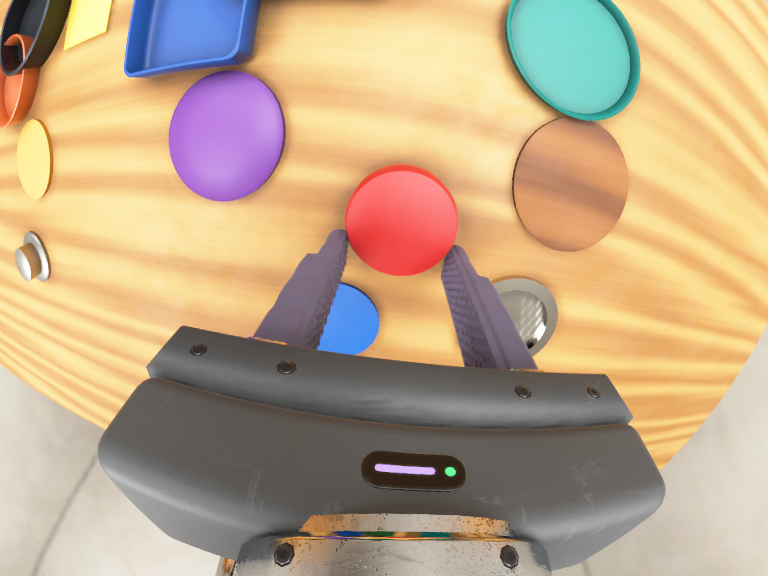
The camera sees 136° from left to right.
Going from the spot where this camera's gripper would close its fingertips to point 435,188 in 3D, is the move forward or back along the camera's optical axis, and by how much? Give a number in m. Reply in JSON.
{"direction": "back", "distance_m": 0.035}

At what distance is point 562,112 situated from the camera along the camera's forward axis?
16.5 cm

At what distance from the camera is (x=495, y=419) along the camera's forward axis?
0.213ft

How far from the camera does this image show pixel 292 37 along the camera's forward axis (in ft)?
0.517

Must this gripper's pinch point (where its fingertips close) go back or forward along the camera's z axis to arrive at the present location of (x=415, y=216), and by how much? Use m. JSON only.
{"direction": "back", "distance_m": 0.029}

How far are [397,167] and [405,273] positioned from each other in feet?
0.210

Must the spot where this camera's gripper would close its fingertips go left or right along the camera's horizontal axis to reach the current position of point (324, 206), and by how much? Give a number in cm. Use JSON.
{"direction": "left", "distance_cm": 4.8}

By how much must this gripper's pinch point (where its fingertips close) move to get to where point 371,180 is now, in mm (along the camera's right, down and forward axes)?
(-15, -38, -36)

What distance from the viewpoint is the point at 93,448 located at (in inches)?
65.41

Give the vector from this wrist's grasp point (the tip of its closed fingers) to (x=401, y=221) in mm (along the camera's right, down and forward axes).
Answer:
(2, -16, -27)

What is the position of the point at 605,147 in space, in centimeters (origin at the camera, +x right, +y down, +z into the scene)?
(15.7, -10.0, 17.6)

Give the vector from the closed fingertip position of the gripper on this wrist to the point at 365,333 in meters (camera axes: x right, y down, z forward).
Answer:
(-0.022, 0.058, 0.047)

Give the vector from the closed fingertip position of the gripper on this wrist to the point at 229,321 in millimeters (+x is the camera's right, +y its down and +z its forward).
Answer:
(-143, 51, 53)

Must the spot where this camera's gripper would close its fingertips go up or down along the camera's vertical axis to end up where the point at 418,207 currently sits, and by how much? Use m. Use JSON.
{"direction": "up", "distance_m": 0.023}

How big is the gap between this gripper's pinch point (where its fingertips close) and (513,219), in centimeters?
8.7

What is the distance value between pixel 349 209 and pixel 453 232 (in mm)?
62

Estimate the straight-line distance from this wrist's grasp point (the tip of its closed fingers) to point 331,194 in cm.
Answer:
5.9

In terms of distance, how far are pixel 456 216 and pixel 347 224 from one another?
0.207 feet

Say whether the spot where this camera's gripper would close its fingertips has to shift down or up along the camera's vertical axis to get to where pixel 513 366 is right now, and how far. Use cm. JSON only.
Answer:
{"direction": "down", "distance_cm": 4.8}

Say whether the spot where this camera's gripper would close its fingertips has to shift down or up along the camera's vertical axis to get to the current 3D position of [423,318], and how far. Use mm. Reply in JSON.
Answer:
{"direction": "down", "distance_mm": 46}
